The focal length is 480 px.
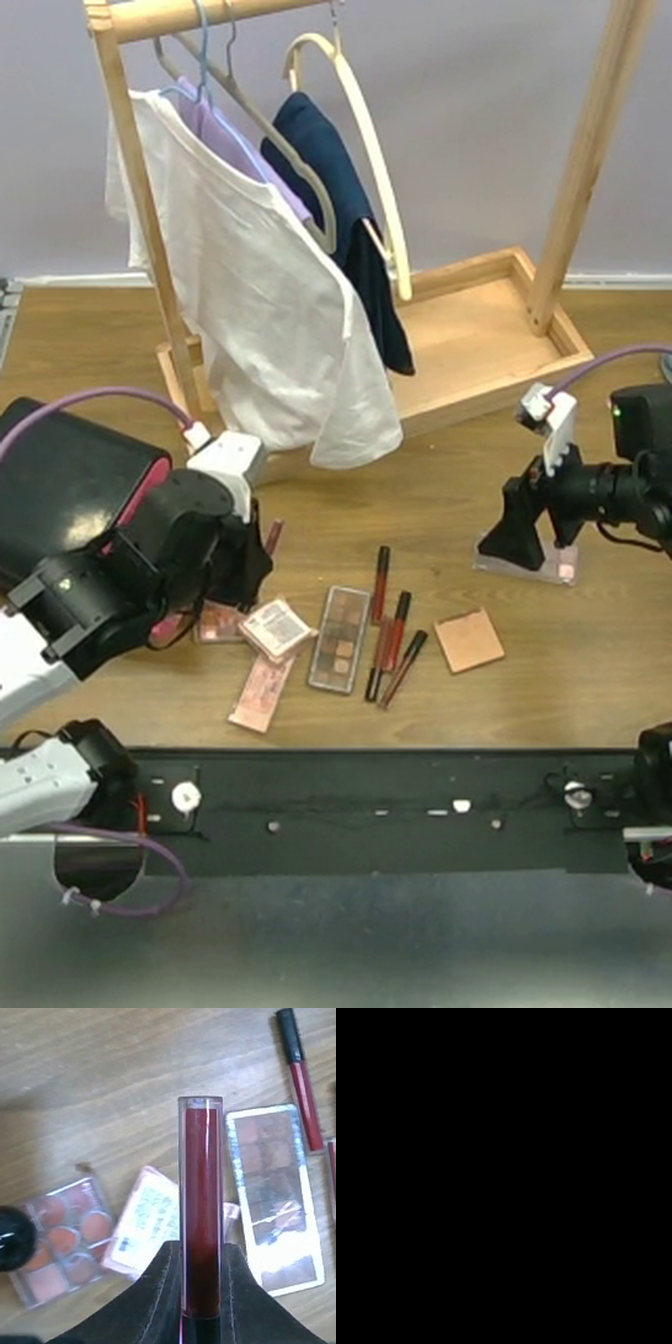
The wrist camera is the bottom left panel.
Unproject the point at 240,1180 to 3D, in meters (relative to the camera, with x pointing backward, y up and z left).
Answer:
(-0.324, -0.003, -0.049)

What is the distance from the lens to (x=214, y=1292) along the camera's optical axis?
13.5 centimetres

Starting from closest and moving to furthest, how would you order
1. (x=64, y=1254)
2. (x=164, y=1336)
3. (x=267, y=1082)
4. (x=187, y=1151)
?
(x=164, y=1336)
(x=187, y=1151)
(x=64, y=1254)
(x=267, y=1082)

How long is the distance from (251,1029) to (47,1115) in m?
0.150

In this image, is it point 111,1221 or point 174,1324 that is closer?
point 174,1324

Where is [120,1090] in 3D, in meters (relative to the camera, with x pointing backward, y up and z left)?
(-0.326, 0.057, 0.031)

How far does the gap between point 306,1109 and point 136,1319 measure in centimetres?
27.2

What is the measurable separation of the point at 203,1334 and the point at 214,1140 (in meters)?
0.055

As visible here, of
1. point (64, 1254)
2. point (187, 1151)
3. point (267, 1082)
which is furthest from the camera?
point (267, 1082)

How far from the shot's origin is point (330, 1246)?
0.337 metres

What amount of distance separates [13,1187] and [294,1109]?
0.192 meters

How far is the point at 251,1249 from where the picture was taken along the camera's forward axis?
0.323 meters

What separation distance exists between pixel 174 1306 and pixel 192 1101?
0.201ft

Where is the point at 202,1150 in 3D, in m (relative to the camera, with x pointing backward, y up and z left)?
(-0.137, 0.007, -0.010)

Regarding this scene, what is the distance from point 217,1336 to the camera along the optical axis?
135 millimetres

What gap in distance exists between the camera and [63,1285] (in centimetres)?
31.3

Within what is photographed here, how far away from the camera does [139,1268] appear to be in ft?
0.967

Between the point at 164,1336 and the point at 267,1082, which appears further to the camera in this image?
the point at 267,1082

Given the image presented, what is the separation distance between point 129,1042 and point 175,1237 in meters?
0.133

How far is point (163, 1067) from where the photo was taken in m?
0.329

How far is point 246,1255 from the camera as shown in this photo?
0.326m

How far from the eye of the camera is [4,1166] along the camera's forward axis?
0.317 metres

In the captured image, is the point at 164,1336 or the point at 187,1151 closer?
the point at 164,1336
